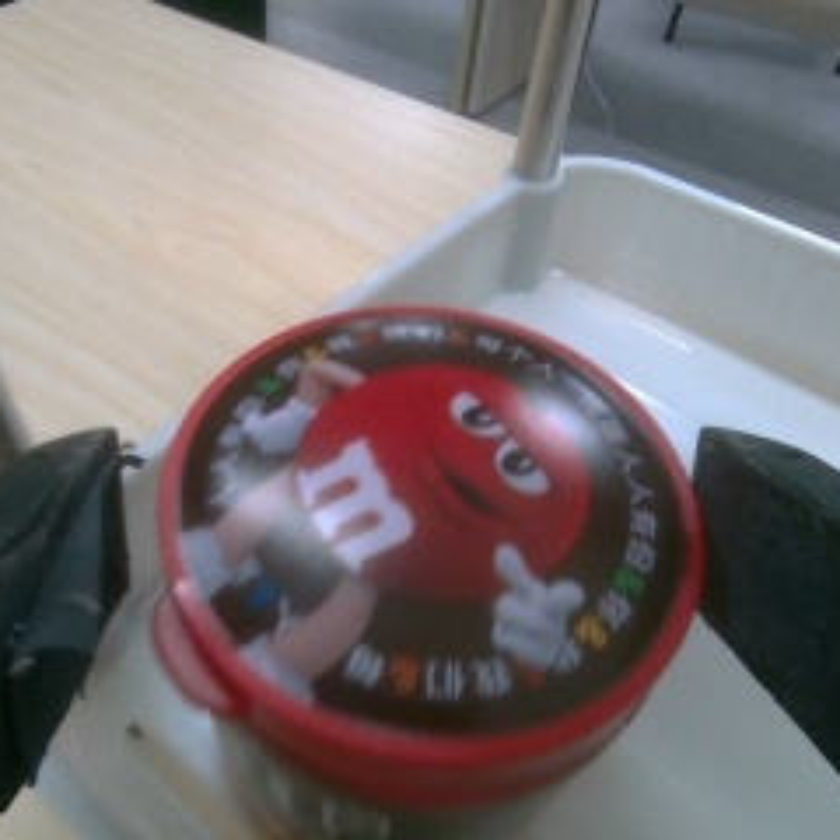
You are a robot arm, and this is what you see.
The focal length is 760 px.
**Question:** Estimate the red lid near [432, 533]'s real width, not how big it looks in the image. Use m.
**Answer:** 0.058 meters

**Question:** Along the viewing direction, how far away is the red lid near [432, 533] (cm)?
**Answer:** 8.1 centimeters

